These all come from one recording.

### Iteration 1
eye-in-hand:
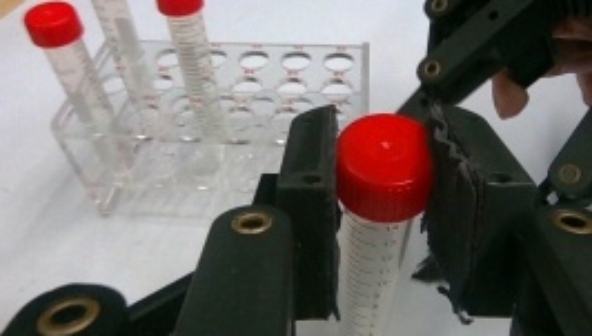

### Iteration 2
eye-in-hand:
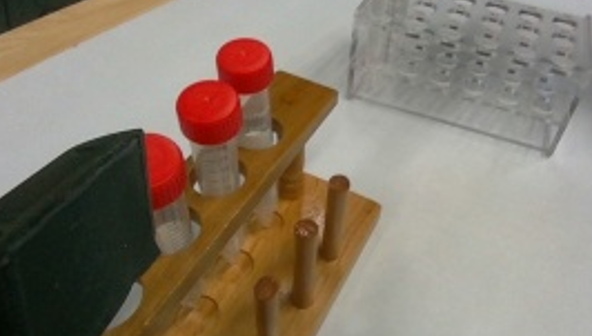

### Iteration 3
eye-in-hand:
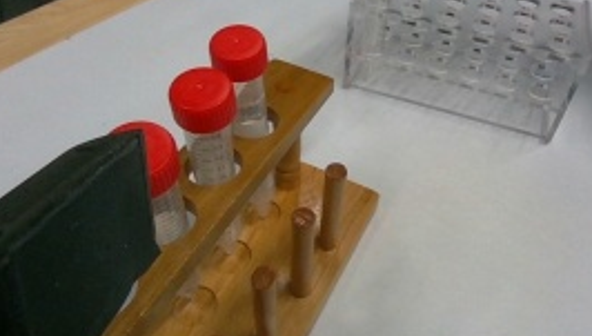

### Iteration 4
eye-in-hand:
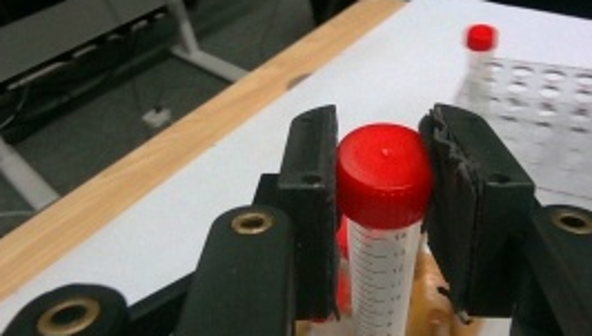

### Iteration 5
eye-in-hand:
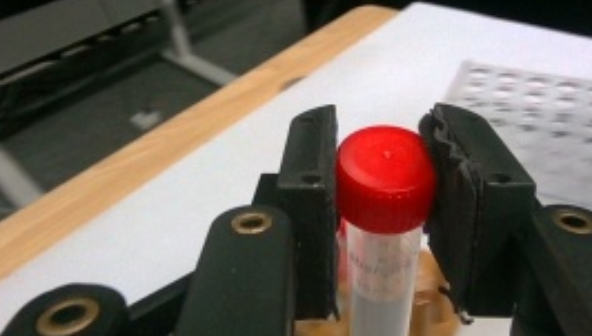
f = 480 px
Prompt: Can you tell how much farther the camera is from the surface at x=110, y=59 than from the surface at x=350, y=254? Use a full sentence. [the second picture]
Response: Relative to the surface at x=350, y=254, the surface at x=110, y=59 is further back by 14.2 centimetres.

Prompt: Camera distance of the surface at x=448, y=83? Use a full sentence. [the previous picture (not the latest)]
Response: The camera is separated from the surface at x=448, y=83 by 49.6 centimetres.

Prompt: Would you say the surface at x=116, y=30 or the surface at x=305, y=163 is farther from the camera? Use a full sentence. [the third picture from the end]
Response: Between the surface at x=116, y=30 and the surface at x=305, y=163, the more distant from the lens is the surface at x=116, y=30.

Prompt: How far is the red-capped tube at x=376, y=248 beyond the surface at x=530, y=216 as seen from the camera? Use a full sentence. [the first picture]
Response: From the camera, the red-capped tube at x=376, y=248 is more distant than the surface at x=530, y=216 by 2.9 centimetres.

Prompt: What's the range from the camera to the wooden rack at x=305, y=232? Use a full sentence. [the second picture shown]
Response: The range from the camera to the wooden rack at x=305, y=232 is 19.6 centimetres.

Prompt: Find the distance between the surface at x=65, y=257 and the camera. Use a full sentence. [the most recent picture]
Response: The range from the camera to the surface at x=65, y=257 is 40.6 centimetres.

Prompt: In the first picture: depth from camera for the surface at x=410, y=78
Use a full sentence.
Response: The camera is separated from the surface at x=410, y=78 by 36.1 centimetres.

